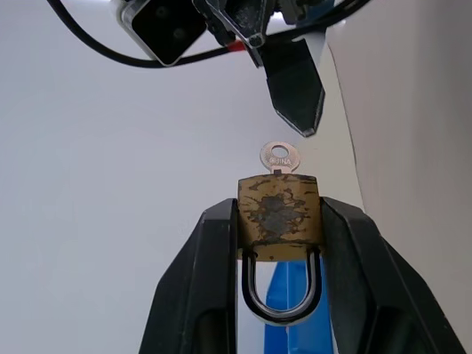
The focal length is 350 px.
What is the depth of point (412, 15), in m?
0.336
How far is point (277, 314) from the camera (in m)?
0.090
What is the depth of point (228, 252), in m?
0.072
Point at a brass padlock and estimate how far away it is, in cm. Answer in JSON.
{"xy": [276, 211], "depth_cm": 9.4}
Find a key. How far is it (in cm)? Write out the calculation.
Location: (280, 156)
Endpoints: (260, 157), (300, 157)
Apparent span = 300 - 260 = 40 px
Actual span ≈ 1.3 cm
Distance from the camera = focal length × actual span / apparent span = 350 × 1.3 / 40 = 11.4 cm
